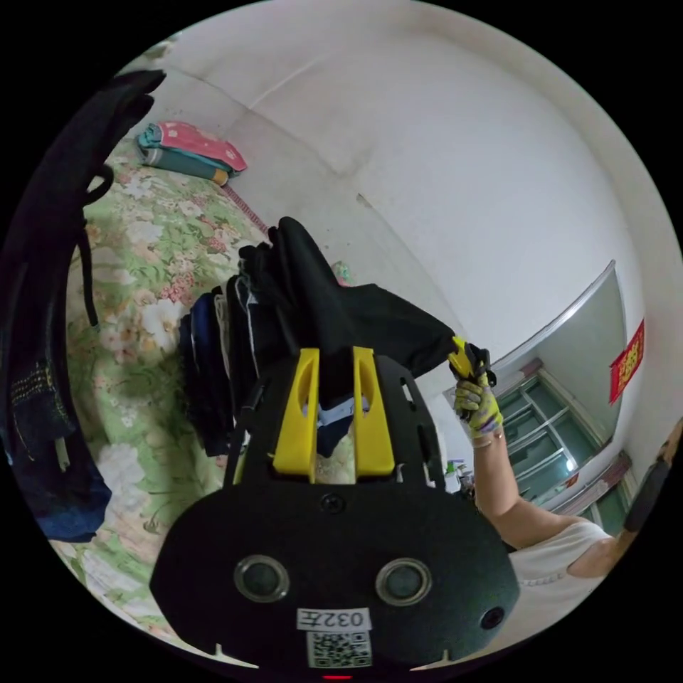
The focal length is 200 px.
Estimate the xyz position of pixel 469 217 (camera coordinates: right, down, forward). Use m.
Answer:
(0.575, -0.602, 0.687)

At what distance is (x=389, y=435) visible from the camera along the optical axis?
72 mm

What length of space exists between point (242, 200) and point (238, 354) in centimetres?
123.9

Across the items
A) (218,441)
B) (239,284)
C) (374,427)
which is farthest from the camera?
(218,441)

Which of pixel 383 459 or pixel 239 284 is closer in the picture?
pixel 383 459

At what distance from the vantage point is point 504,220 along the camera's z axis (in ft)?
2.079

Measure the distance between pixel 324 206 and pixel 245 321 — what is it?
941 mm

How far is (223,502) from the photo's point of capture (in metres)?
0.042

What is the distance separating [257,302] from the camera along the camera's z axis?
0.544 ft

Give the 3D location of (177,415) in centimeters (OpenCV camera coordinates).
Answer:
(-27.0, 10.6, 24.7)

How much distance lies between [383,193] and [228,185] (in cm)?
96.4

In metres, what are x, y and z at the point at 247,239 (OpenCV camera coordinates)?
(-0.419, -0.476, 0.732)

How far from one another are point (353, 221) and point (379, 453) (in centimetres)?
100.3

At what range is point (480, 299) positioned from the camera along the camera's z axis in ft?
2.682

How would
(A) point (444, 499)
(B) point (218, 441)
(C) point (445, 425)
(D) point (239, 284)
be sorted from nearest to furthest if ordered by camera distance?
(A) point (444, 499) < (D) point (239, 284) < (B) point (218, 441) < (C) point (445, 425)

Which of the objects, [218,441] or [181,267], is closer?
[218,441]

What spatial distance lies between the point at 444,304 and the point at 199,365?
965mm

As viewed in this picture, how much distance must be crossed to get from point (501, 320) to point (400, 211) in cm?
72.0

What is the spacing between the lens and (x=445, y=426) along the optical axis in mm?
1116

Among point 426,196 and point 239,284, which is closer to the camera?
point 239,284

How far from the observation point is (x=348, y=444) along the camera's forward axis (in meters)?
0.527

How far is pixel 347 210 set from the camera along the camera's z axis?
82.0 cm

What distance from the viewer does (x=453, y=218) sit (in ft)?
2.338
